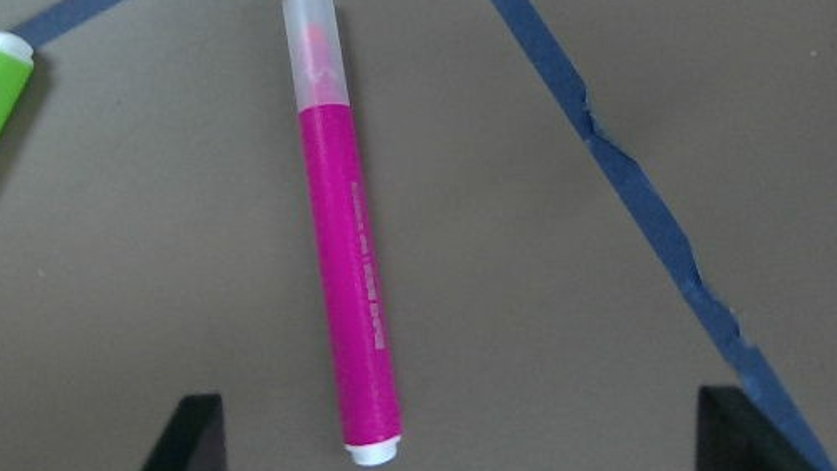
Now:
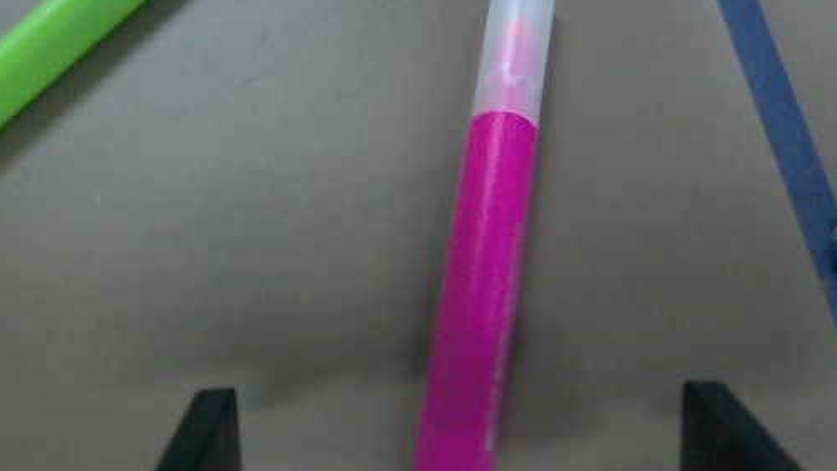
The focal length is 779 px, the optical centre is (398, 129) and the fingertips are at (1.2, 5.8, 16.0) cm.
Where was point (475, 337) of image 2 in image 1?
[347, 278]
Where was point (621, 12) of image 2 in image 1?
out of view
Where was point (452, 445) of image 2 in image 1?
[353, 354]
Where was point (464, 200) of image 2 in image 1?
[311, 183]
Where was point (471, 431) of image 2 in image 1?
[363, 340]
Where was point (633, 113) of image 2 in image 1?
[418, 64]
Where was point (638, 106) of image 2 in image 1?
[421, 58]
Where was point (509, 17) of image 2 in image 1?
[301, 26]
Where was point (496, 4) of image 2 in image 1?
[288, 17]
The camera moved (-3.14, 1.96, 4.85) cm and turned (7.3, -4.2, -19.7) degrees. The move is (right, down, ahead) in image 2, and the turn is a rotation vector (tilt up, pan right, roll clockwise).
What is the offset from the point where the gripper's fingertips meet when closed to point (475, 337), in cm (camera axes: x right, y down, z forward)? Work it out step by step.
Match in image 1: (347, 278)
Lens distortion: small
Without the rotation = (347, 278) rotated by (-7.3, 4.2, 19.7) degrees = (337, 364)
Disparity in x = 337 - 475 = -138 px
Pixels from centre = 337 - 398 = -61 px
Depth = (focal length × move right - pixels from centre × move ahead) / disparity = (779 × (-3.14) - (-61) × 4.85) / (-138) = (-2446.06 - (-295.85)) / (-138) = -2150.21 / (-138) = 15.6 cm
Right of the camera = (x - centre x) × depth / focal length = (475 - 398) × 15.6 / 779 = 1.5 cm
Down from the camera = (y - centre y) × depth / focal length = (337 - 129) × 15.6 / 779 = 4.2 cm
Offset = (right, down, depth) - fingertips = (1.5, 4.2, 15.6) - (1.2, 5.8, 16.0) = (0.3, -1.6, -0.4) cm
Between the fingers? maybe
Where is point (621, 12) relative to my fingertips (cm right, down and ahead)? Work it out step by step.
Match in image 1: out of view, so can't triangulate
Estimated depth ≈ 19.4 cm
Right of the camera = (x - centre x) × depth / focal length = (621 - 398) × 19.4 / 779 = 5.6 cm
Down from the camera = (y - centre y) × depth / focal length = (12 - 129) × 19.4 / 779 = -2.9 cm
Offset = (right, down, depth) - fingertips = (5.6, -2.9, 19.4) - (1.2, 5.8, 16.0) = (4.4, -8.7, 3.4) cm
Between the fingers? no
